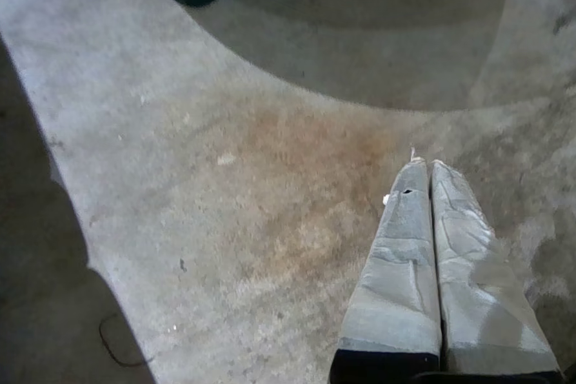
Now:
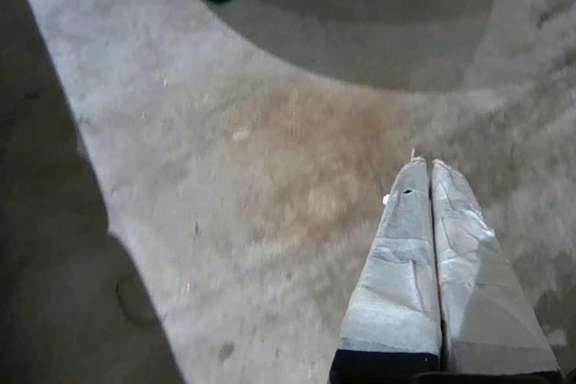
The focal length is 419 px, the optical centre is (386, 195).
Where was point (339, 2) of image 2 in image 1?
[332, 4]
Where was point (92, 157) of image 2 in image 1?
[67, 184]
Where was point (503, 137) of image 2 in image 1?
[511, 162]
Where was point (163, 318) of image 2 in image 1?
[149, 360]
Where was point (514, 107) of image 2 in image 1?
[524, 128]
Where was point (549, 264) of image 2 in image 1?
[557, 304]
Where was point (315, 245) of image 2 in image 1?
[307, 282]
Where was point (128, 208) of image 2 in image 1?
[108, 240]
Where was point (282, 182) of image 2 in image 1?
[271, 212]
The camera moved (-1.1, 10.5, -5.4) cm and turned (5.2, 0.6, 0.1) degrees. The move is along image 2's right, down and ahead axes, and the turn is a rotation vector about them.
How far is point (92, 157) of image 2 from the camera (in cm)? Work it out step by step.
Same point in image 1: (67, 184)
Lens distortion: small
With the camera's turn undone = (67, 184) rotated by (-5.2, -0.6, -0.1) degrees = (59, 223)
Parallax in y = 223 - 157 = 66 px
Pixels from centre = 223 - 195 = 28 px
Depth = (focal length * move down - pixels from centre * move ahead) / parallax = (419 * 10.5 - 28 * (-5.4)) / 66 = (4399.5 - (-151.2)) / 66 = 4550.7 / 66 = 69.0 cm
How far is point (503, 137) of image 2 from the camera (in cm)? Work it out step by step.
Same point in image 1: (511, 162)
Lens distortion: small
With the camera's turn undone = (511, 162) rotated by (-5.2, -0.6, -0.1) degrees = (506, 200)
Parallax in y = 200 - 137 = 63 px
Pixels from centre = 200 - 195 = 5 px
Depth = (focal length * move down - pixels from centre * move ahead) / parallax = (419 * 10.5 - 5 * (-5.4)) / 63 = (4399.5 - (-27)) / 63 = 4426.5 / 63 = 70.3 cm
